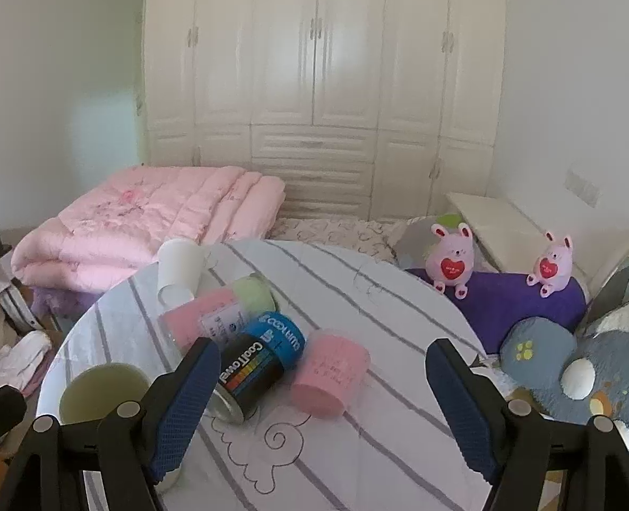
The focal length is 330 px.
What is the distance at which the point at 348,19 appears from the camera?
1.557 m

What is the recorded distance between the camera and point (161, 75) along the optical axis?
5.829ft

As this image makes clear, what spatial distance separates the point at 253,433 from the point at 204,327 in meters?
0.118

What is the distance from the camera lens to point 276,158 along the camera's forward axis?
2.015m

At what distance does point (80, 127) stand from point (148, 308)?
2.909 meters

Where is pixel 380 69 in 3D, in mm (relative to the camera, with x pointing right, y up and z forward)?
(388, 1106, 1695)

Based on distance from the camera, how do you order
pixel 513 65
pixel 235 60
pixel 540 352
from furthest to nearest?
pixel 235 60 → pixel 513 65 → pixel 540 352

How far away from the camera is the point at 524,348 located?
0.641 meters

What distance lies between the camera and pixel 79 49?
1935 mm

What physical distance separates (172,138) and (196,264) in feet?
6.321

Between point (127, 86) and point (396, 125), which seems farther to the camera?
point (127, 86)

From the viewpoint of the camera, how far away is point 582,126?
928 millimetres

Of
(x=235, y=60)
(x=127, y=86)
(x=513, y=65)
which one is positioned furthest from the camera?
(x=127, y=86)

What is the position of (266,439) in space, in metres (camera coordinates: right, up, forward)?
(-0.044, -0.167, 0.263)

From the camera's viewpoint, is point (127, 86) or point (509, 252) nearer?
point (509, 252)

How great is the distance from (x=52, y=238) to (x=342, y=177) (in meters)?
1.653

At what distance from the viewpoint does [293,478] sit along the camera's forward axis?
229mm

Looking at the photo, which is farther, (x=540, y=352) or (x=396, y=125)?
(x=396, y=125)

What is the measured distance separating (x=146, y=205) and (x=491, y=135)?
1.988 meters

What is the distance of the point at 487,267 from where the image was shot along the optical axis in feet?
3.545

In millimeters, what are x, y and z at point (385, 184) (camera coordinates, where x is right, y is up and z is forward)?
(451, 458, 2034)

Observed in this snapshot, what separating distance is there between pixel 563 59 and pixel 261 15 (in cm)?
167.2

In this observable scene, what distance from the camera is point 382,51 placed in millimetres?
1637
